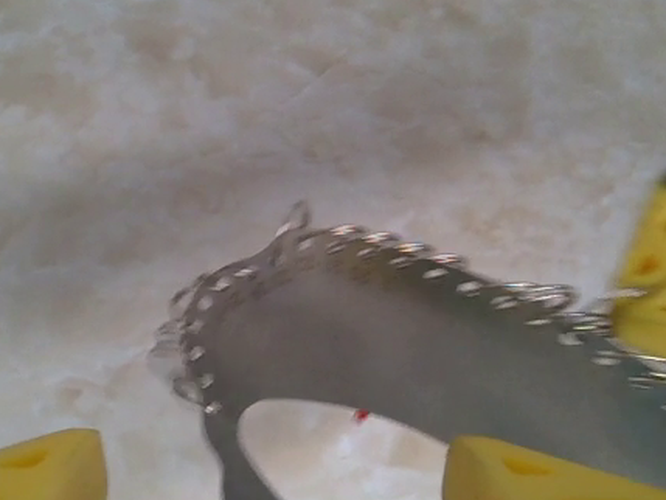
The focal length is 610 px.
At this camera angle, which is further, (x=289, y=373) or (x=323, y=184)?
(x=323, y=184)

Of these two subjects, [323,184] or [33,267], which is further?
[323,184]

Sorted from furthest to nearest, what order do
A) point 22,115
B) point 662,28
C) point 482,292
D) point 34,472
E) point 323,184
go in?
point 662,28 > point 323,184 > point 22,115 > point 482,292 > point 34,472

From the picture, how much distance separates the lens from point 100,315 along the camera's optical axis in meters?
0.34

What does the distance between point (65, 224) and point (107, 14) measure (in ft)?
0.57

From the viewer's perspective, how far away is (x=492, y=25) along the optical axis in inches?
22.52

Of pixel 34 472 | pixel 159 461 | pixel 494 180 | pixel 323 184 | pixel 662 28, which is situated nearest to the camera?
pixel 34 472

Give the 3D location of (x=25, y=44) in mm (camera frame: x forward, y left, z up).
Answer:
(400, 213, 143)

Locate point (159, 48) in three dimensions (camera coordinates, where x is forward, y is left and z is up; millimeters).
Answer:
(436, 128, 148)

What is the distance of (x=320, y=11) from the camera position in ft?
1.66

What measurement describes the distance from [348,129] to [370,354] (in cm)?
31.0

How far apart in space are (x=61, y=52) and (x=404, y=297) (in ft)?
1.14

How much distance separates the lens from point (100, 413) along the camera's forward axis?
32.4cm

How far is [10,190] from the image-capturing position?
1.168ft

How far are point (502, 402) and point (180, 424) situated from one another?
0.22 m

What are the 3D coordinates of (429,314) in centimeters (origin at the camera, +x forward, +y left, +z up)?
(17.3, -2.6, -1.8)

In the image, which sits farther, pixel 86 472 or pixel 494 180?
pixel 494 180

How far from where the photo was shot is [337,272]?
0.18 meters

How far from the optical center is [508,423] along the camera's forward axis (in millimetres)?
172

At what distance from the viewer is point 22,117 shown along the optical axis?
378 millimetres

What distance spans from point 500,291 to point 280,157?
28.7cm

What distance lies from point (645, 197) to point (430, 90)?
204mm

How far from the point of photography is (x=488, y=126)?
0.52 meters
